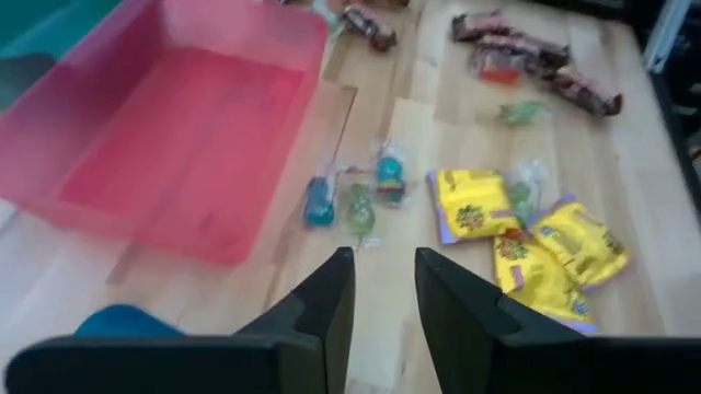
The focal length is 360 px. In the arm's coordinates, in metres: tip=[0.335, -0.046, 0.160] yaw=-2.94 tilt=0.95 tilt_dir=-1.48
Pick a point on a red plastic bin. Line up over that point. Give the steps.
Red plastic bin: pixel (149, 131)
Where the gripper would land: (335, 360)
Gap right in the image ≈ -0.180 m
Gap up in the image ≈ 0.193 m
Image right, in the arm's axes = (cos(yaw), sin(yaw)) = (cos(-2.94), sin(-2.94)) = (-0.980, -0.200)
Image up, in the arm's axes = (-sin(yaw), cos(yaw)) = (0.200, -0.980)
Move = gap right × image right + gap up × image up = -0.180 × (-0.980, -0.200) + 0.193 × (0.200, -0.980) = (0.215, -0.153) m
Target = tip + move = (0.335, -0.046) + (0.215, -0.153) = (0.550, -0.199) m
Distance to move = √(0.215² + (-0.153)²) = 0.264 m
Lined up before moving (within 0.02 m)? 0.264 ≥ 0.02, so no
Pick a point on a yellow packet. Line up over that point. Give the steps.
Yellow packet: pixel (593, 255)
Where the gripper would land: (335, 360)
Gap right in the image ≈ 0.211 m
Gap up in the image ≈ 0.079 m
Image right, in the arm's axes = (cos(yaw), sin(yaw)) = (cos(-2.94), sin(-2.94)) = (-0.980, -0.200)
Image up, in the arm's axes = (-sin(yaw), cos(yaw)) = (0.200, -0.980)
Move = gap right × image right + gap up × image up = 0.211 × (-0.980, -0.200) + 0.079 × (0.200, -0.980) = (-0.191, -0.120) m
Target = tip + move = (0.335, -0.046) + (-0.191, -0.120) = (0.144, -0.166) m
Distance to move = √((-0.191)² + (-0.120)²) = 0.226 m
Lined up before moving (within 0.02 m)? 0.226 ≥ 0.02, so no
